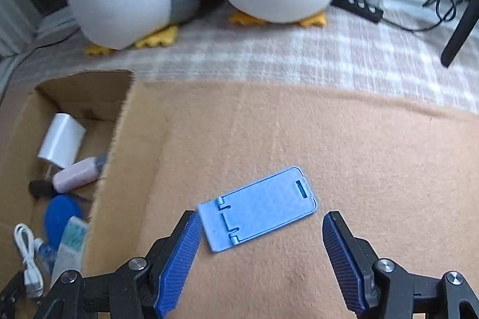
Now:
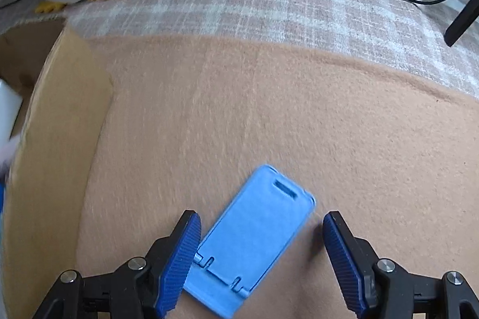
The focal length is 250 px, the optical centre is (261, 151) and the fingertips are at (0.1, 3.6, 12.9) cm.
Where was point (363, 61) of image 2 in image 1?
[364, 93]
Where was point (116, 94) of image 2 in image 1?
[170, 127]
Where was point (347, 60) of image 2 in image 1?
[350, 94]
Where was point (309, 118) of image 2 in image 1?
[319, 143]
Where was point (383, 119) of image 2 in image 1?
[380, 140]
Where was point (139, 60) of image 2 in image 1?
[186, 101]
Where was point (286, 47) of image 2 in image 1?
[300, 87]
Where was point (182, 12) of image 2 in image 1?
[217, 60]
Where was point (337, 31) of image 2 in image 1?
[343, 69]
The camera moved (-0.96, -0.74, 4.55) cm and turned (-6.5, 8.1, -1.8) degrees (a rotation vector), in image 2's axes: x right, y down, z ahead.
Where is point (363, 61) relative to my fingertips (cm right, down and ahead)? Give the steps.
In image 1: (364, 93)
Lens distortion: large, but it has little effect on this depth
Without the rotation = (364, 93) rotated by (6.5, -8.1, 1.8) degrees = (329, 68)
Parallax in x = 329 - 363 = -34 px
Pixels from centre = 329 - 261 = 68 px
Depth = (focal length × move right - pixels from centre × move ahead) / parallax = (250 × (-0.96) - 68 × 4.55) / (-34) = (-240 - 309.4) / (-34) = -549.4 / (-34) = 16.2 cm
Right of the camera ≈ 7.4 cm
Down from the camera ≈ -6.5 cm
Offset = (right, down, depth) - fingertips = (7.4, -6.5, 16.2) - (0.1, 3.6, 12.9) = (7.3, -10.1, 3.3) cm
Would the fingertips close on that exact spot? no
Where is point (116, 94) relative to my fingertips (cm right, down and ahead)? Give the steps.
In image 1: (170, 127)
Lens distortion: too large to triangulate
Depth ≈ 14.1 cm
Right of the camera ≈ -9.5 cm
Down from the camera ≈ -3.7 cm
Offset = (right, down, depth) - fingertips = (-9.5, -3.7, 14.1) - (0.1, 3.6, 12.9) = (-9.6, -7.3, 1.2) cm
Would the fingertips close on that exact spot? no
